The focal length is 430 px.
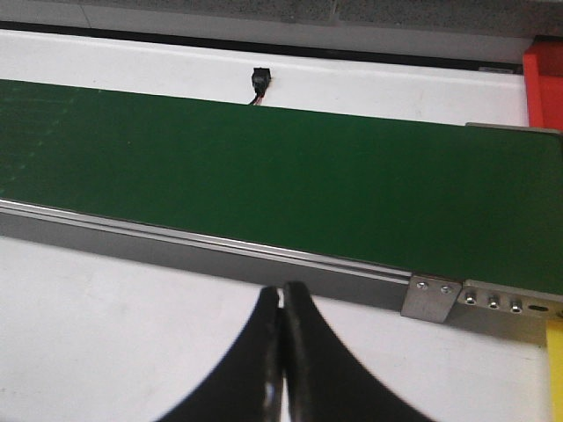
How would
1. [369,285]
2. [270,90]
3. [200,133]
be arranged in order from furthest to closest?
1. [270,90]
2. [200,133]
3. [369,285]

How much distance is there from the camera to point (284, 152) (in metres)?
0.364

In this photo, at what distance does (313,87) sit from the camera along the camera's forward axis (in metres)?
0.511

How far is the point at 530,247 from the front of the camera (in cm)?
29.2

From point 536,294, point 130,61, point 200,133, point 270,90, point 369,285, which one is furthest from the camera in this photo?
point 130,61

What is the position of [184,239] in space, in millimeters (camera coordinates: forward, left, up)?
(334, 78, -29)

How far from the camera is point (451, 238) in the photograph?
30.2 cm

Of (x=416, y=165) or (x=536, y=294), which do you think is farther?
(x=416, y=165)

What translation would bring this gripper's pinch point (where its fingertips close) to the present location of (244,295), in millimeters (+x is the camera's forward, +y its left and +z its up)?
(249, 35, -48)

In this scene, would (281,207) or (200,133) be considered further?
(200,133)

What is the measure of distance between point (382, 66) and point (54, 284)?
1.380ft

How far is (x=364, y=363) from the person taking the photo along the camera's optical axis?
0.322 metres

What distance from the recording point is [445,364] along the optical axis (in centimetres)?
31.7

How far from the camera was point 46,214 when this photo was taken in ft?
1.131

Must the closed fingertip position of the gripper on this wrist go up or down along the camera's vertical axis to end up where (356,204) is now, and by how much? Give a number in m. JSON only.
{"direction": "up", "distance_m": 0.030}

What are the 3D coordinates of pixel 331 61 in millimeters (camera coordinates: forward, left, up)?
(537, -58, 175)

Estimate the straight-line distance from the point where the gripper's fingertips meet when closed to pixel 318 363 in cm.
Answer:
4.2

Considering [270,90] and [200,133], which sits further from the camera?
[270,90]

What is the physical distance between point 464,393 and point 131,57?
0.537 m

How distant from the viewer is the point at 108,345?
1.142 feet

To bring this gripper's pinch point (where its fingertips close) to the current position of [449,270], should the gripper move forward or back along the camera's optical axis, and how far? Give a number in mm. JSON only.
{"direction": "forward", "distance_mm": 170}

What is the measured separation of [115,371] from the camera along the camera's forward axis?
0.336 m

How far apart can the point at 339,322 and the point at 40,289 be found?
0.847 feet

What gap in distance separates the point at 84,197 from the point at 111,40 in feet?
1.142

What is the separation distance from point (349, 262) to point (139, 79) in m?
0.390

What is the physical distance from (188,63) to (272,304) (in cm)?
51.7

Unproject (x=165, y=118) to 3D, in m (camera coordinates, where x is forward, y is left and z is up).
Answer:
(0.398, 0.109, 0.077)
